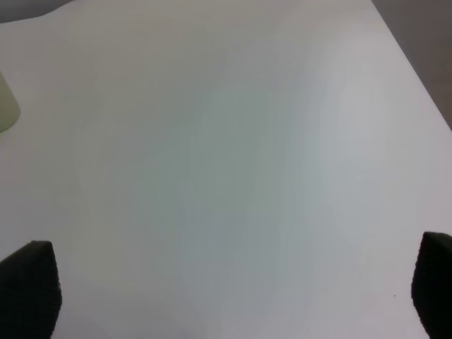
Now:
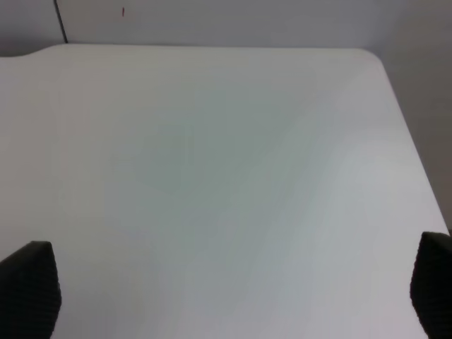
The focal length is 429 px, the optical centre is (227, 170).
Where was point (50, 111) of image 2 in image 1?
[76, 52]
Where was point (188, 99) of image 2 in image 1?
[186, 27]
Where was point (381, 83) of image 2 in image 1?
out of view
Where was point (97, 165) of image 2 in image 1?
[122, 82]
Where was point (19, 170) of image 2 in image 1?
[62, 94]
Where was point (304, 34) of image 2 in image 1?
out of view
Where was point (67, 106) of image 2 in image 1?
[89, 46]
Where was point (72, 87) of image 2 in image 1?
[90, 33]
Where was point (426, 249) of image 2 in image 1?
on the gripper
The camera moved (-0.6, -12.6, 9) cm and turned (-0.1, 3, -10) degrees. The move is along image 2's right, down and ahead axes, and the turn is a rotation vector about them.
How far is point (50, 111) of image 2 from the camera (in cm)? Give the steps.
Same point in image 1: (76, 52)
Lens distortion: small
Without the rotation = (76, 52) rotated by (0.1, -3, 10) degrees = (74, 22)
Disparity in y = 22 - 111 = -89 px
Pixels from centre = 22 - 170 = -148 px
Depth = (focal length * move down - pixels from centre * move ahead) / disparity = (429 * (-12.6) - (-148) * 9) / (-89) = (-5405.4 - (-1332)) / (-89) = -4073.4 / (-89) = 45.8 cm
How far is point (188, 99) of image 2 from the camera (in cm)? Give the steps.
Same point in image 1: (186, 27)
Lens distortion: small
Without the rotation = (186, 27) rotated by (0.1, -3, 10) degrees = (189, 19)
Disparity in y = 19 - 99 = -80 px
Pixels from centre = 19 - 170 = -151 px
Depth = (focal length * move down - pixels from centre * move ahead) / disparity = (429 * (-12.6) - (-151) * 9) / (-80) = (-5405.4 - (-1359)) / (-80) = -4046.4 / (-80) = 50.6 cm
